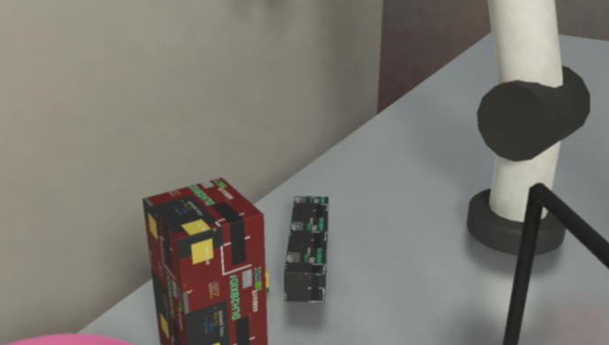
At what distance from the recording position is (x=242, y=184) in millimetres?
1543

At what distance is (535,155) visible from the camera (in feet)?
2.507

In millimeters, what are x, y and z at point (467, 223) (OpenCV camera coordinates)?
(210, 66, 876)

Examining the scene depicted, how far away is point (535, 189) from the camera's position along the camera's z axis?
446mm

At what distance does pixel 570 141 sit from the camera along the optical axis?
1.130m

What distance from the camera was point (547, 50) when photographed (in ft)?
2.468

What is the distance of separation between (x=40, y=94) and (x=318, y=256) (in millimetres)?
523

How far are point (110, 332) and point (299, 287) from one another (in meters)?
0.202

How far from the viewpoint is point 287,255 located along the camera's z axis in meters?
0.757

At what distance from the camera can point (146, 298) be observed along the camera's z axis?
75.0cm

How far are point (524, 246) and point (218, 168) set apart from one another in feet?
3.402

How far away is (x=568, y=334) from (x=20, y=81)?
0.790 m

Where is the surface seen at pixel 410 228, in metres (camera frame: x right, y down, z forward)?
(0.138, 0.073, 0.883)

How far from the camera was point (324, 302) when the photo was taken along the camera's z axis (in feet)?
2.440

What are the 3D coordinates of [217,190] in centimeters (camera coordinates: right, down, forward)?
(-7.3, 1.5, 57.0)

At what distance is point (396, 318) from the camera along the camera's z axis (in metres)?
0.719
